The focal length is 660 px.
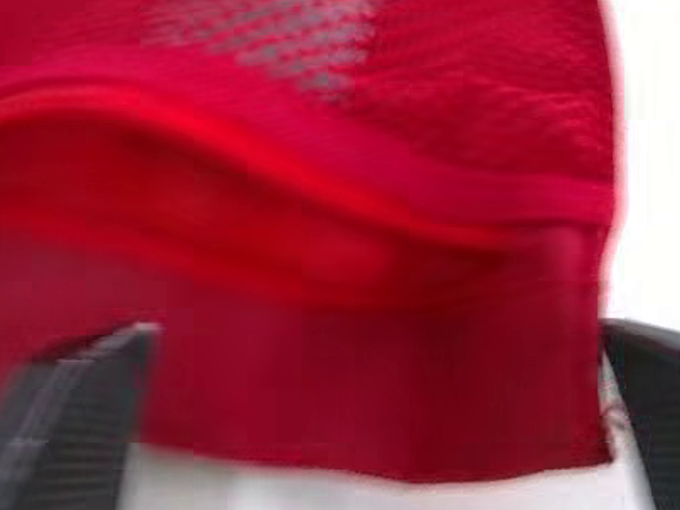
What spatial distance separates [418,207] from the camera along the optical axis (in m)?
0.112

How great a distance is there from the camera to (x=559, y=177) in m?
0.115

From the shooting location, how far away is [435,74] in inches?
5.03

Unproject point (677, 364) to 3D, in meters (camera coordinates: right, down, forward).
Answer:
(0.041, 0.014, 0.082)

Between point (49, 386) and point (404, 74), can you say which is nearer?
point (49, 386)

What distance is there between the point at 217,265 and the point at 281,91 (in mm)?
34

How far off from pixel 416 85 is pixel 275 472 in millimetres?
75

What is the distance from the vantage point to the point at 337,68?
12.6 centimetres

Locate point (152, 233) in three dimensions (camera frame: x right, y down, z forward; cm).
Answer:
(-3.2, -0.4, 11.1)

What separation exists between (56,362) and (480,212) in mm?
70

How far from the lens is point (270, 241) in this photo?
0.367 ft

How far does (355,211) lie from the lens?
4.34 inches

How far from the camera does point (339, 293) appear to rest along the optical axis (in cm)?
11.4

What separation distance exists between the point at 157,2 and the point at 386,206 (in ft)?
0.200

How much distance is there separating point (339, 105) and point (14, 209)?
60 millimetres

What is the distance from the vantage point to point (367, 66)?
0.128m

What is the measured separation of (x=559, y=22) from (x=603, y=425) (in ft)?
0.284

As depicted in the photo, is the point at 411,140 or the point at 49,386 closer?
the point at 49,386

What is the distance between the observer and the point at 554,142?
11.8 centimetres

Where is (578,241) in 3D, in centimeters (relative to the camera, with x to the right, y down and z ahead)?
(3.8, -0.2, 10.8)

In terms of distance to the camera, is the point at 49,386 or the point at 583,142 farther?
the point at 583,142
